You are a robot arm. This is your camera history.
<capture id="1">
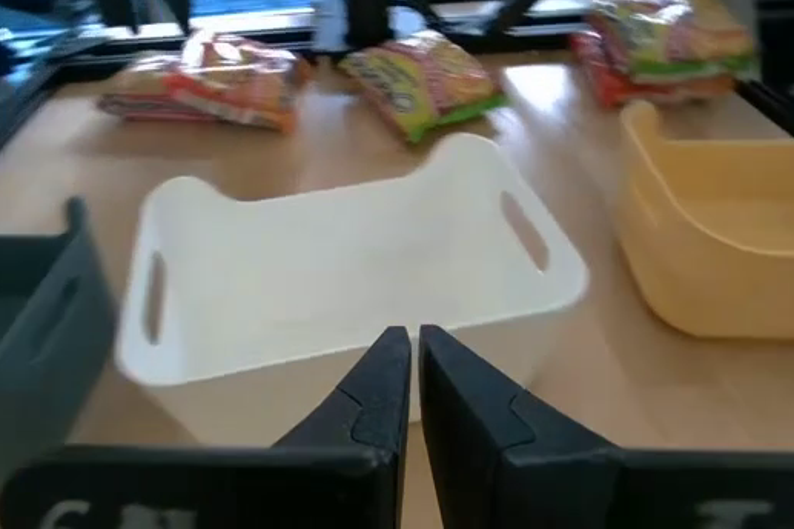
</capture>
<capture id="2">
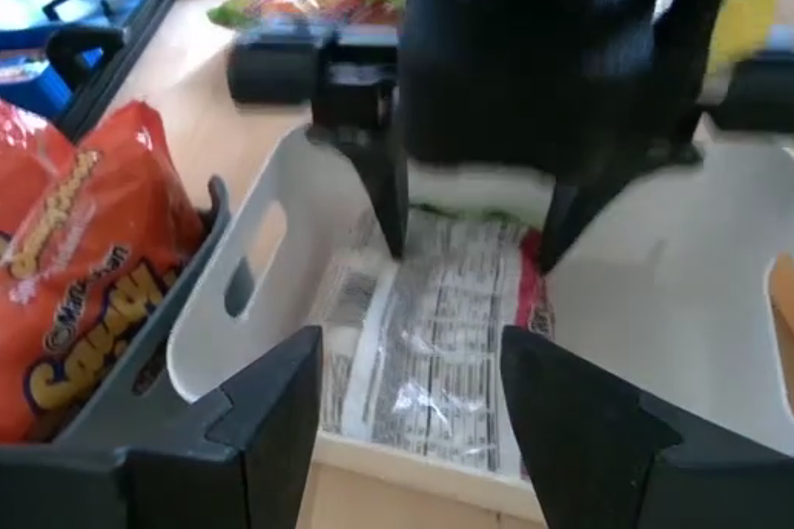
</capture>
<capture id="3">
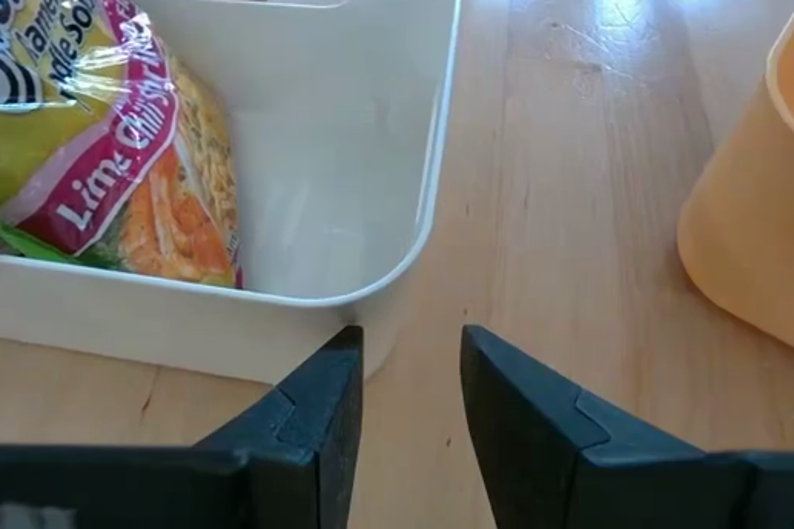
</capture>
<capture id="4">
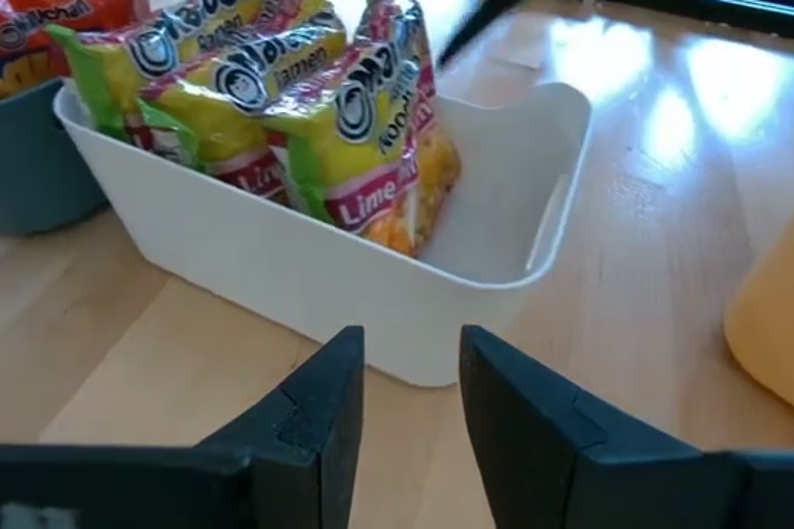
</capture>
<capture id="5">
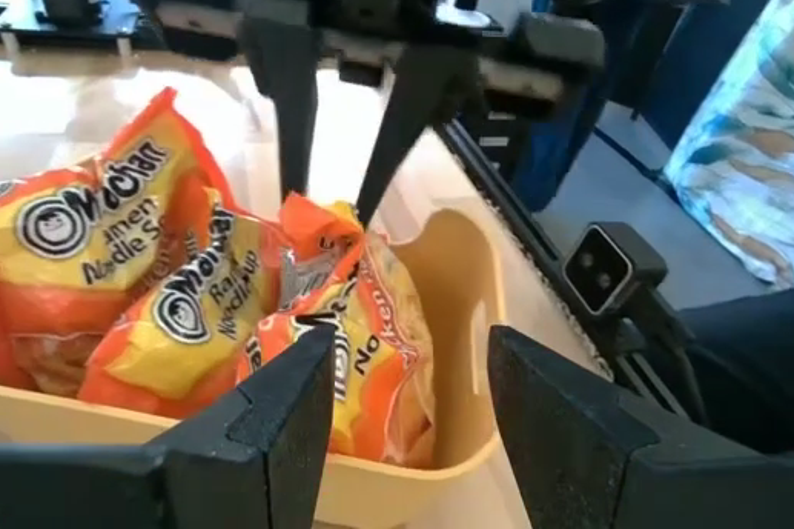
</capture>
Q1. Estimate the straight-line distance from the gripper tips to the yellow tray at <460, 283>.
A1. around 5.1 inches

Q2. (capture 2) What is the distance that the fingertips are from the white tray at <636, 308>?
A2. around 6.5 inches

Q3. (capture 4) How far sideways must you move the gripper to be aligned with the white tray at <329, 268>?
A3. left 0.9 inches

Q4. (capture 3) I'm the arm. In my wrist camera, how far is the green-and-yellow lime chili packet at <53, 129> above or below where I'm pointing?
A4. up 1.7 inches

